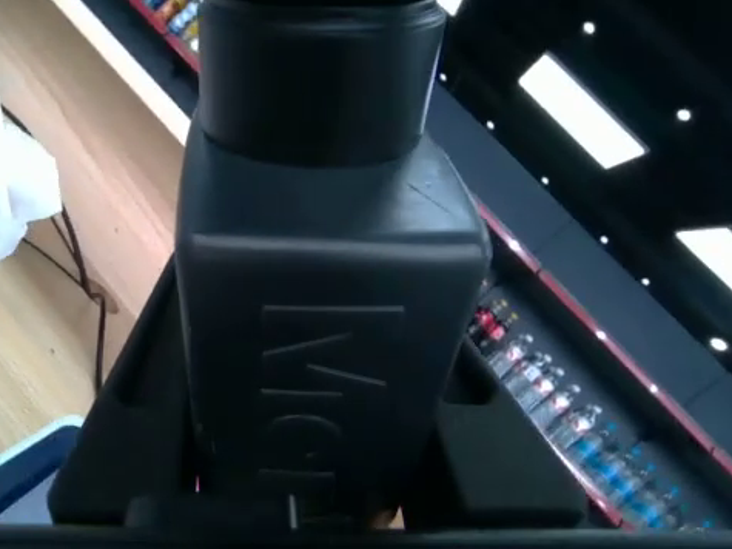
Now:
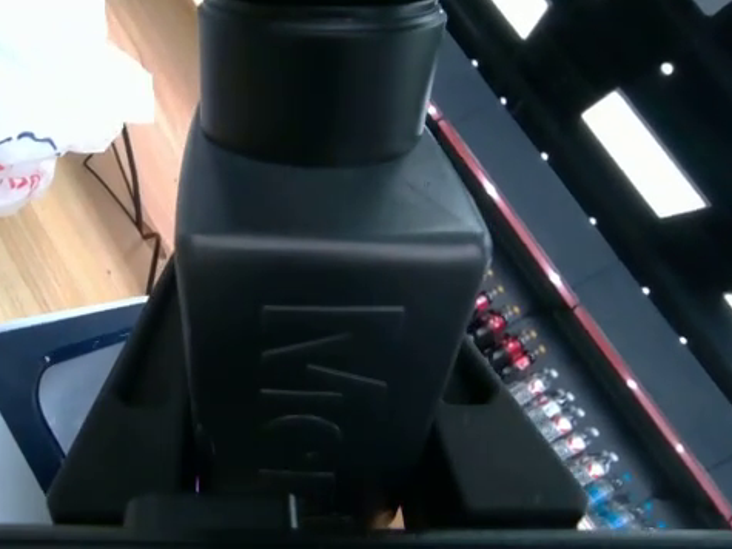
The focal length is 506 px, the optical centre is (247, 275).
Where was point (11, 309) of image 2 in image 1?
out of view
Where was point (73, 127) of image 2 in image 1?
out of view
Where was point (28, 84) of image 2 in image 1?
out of view
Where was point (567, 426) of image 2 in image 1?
[550, 387]
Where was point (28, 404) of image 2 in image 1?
out of view
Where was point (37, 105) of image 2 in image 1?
out of view
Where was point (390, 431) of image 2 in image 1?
on the gripper
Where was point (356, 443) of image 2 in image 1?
on the gripper
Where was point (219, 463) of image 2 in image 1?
on the gripper
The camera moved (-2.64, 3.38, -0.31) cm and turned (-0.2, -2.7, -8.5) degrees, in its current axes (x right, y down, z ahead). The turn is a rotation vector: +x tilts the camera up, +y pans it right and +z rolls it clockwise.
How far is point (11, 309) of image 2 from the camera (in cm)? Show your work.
Match in image 1: out of view, so can't triangulate
Estimated depth ~ 23.2 cm
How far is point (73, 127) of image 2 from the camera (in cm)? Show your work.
Match in image 1: out of view, so can't triangulate
Estimated depth ~ 20.5 cm
